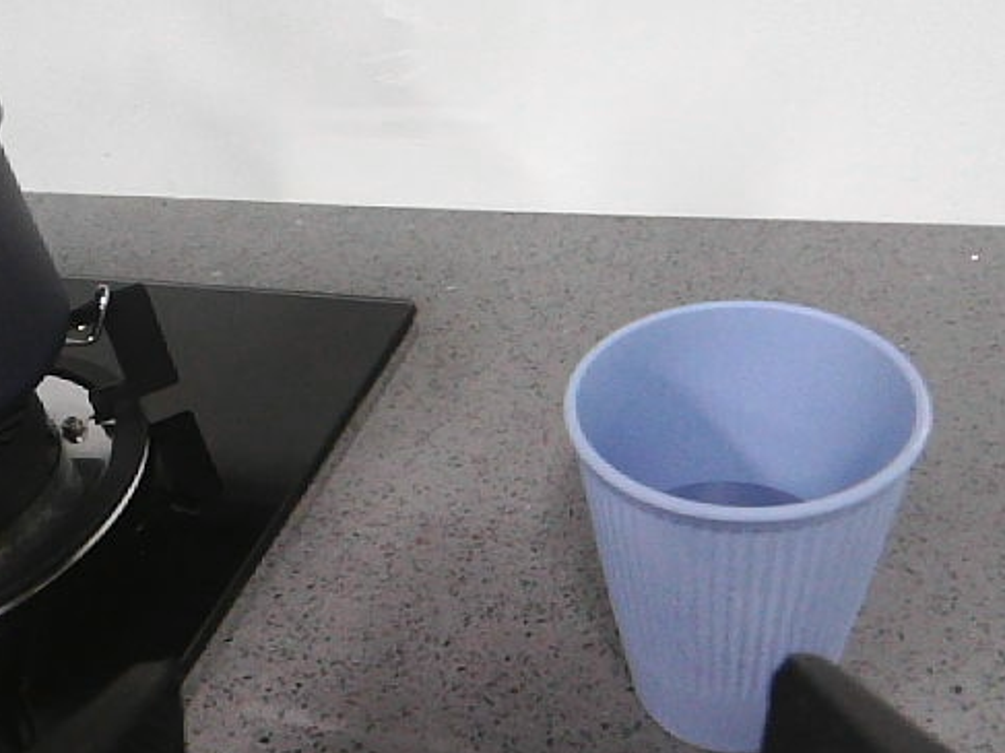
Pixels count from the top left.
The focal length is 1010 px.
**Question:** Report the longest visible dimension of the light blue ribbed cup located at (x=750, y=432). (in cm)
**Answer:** 11.6 cm.

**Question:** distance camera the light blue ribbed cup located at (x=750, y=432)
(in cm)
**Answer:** 27.1 cm.

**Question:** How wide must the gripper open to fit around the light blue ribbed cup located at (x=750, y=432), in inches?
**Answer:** 2.8 in.

